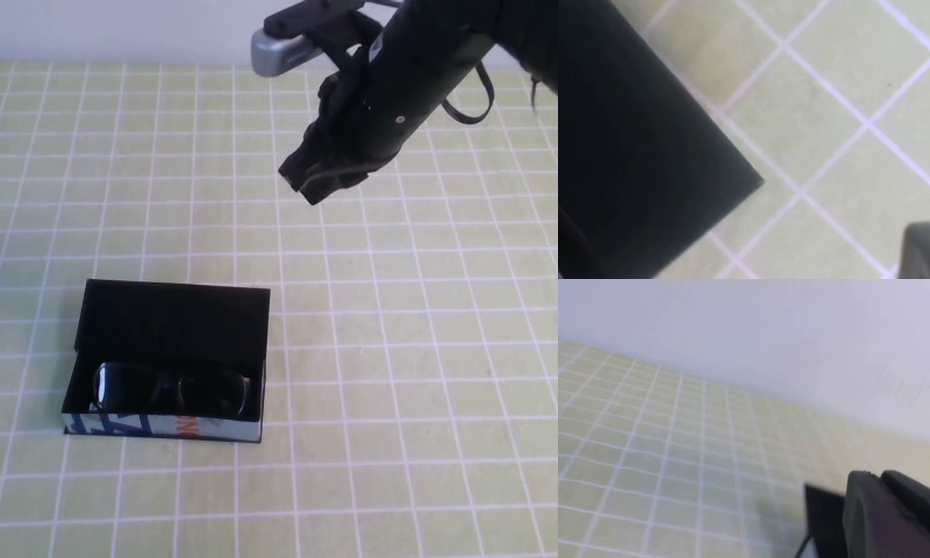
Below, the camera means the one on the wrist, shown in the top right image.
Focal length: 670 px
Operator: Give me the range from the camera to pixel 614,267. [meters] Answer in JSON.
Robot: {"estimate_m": 0.250}
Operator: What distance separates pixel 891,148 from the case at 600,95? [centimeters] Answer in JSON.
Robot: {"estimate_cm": 12.4}
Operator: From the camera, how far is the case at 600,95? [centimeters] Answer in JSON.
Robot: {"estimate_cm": 24.3}
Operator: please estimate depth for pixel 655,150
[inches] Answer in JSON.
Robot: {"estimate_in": 9.5}
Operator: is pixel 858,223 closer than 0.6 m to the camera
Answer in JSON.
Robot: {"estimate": true}
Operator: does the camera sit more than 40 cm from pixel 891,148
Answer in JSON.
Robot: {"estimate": false}
